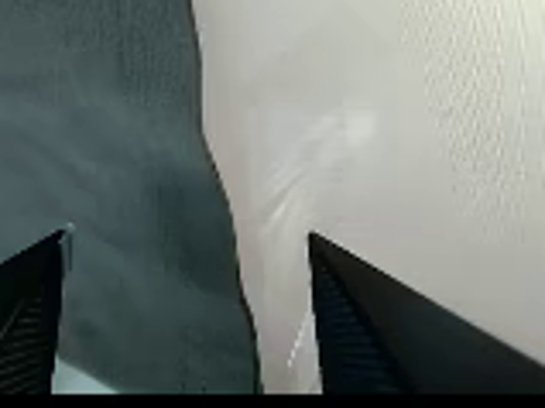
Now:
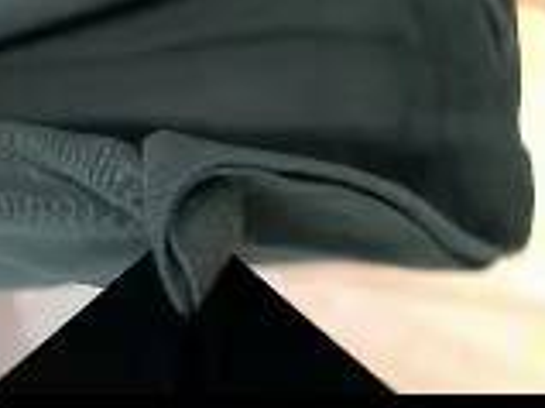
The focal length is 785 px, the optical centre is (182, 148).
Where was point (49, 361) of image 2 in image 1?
on the gripper
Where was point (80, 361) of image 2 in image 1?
on the gripper
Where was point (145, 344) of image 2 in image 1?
on the gripper
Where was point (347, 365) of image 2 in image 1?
on the gripper
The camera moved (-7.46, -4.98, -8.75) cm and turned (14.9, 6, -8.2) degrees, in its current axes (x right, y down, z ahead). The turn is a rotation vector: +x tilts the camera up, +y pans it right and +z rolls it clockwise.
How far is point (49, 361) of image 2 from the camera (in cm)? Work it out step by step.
Same point in image 1: it moves with the camera, so can't triangulate
Depth by eye ≈ 12.8 cm
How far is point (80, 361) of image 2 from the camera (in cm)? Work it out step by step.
Same point in image 1: it moves with the camera, so can't triangulate
Depth by eye ≈ 12.8 cm
